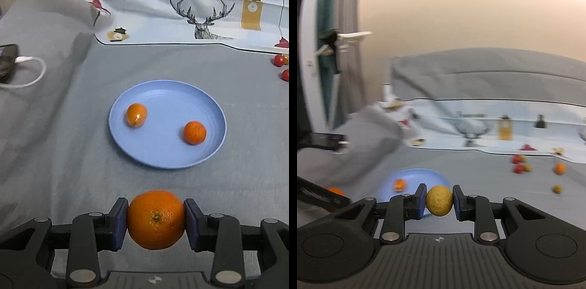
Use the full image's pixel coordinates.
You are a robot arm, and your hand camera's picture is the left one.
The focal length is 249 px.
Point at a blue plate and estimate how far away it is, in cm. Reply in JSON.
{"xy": [164, 154], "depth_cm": 38.5}
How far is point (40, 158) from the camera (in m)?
0.34
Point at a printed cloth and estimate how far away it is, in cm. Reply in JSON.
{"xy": [231, 18], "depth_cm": 63.6}
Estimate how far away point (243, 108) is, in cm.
46.2
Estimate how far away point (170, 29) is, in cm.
63.2
